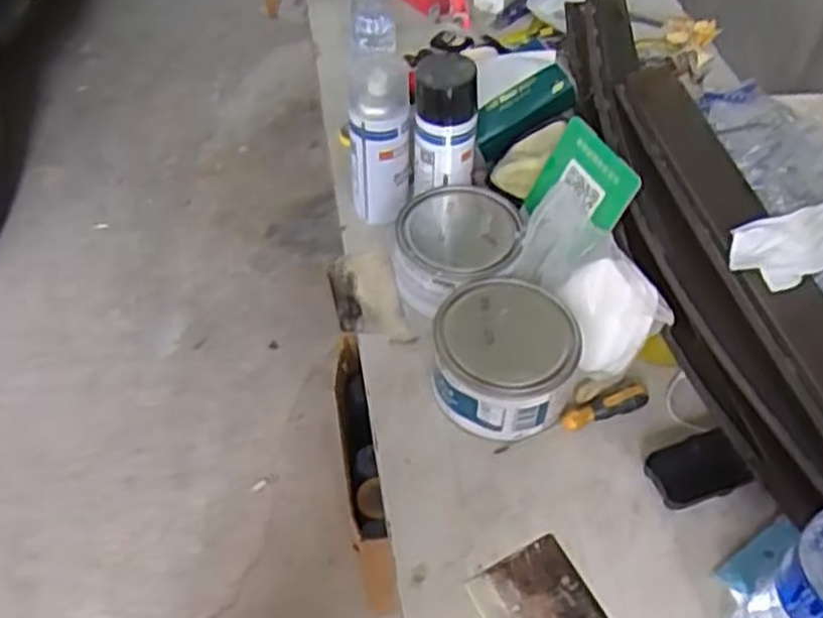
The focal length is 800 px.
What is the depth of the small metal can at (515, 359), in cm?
74.7
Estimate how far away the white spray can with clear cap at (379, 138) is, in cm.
87.5
